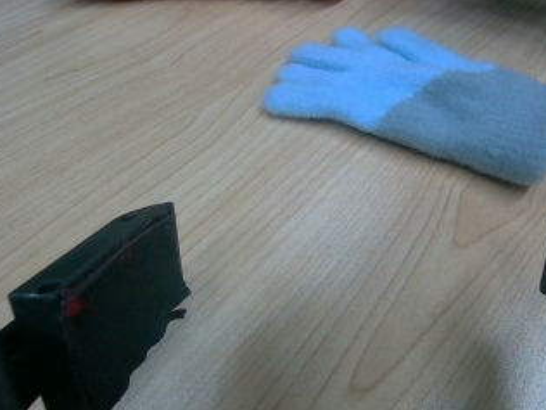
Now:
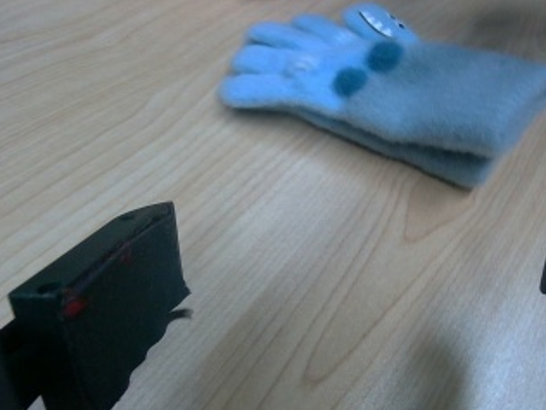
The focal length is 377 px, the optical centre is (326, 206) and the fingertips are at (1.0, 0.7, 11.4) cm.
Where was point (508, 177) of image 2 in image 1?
out of view
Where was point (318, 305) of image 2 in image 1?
[365, 312]
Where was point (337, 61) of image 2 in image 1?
[377, 78]
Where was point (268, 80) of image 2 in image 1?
[309, 95]
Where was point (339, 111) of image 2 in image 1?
[380, 124]
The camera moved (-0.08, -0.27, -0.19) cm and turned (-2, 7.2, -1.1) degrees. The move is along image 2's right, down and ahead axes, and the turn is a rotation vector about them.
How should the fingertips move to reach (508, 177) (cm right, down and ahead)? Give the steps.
Match in image 1: out of view, so can't triangulate
Depth ≈ 15.7 cm
Right of the camera = (x − centre x) × depth / focal length = (508 − 326) × 15.7 / 377 = 7.6 cm
Down from the camera = (y − centre y) × depth / focal length = (177 − 206) × 15.7 / 377 = -1.2 cm
Offset = (right, down, depth) − fingertips = (7.6, -1.2, 15.7) − (1.0, 0.7, 11.4) = (6.6, -1.9, 4.3) cm
Between the fingers? no
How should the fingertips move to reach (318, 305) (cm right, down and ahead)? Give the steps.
Match in image 1: (365, 312)
Lens distortion: small
With the camera's turn undone = (365, 312) rotated by (2, -7.2, 1.1) degrees = (315, 298)
Shift in y = 298 − 305 = -7 px, too small to triangulate
Depth ≈ 11.9 cm
Right of the camera = (x − centre x) × depth / focal length = (318 − 326) × 11.9 / 377 = -0.3 cm
Down from the camera = (y − centre y) × depth / focal length = (305 − 206) × 11.9 / 377 = 3.1 cm
Offset = (right, down, depth) − fingertips = (-0.3, 3.1, 11.9) − (1.0, 0.7, 11.4) = (-1.3, 2.4, 0.5) cm
Between the fingers? no
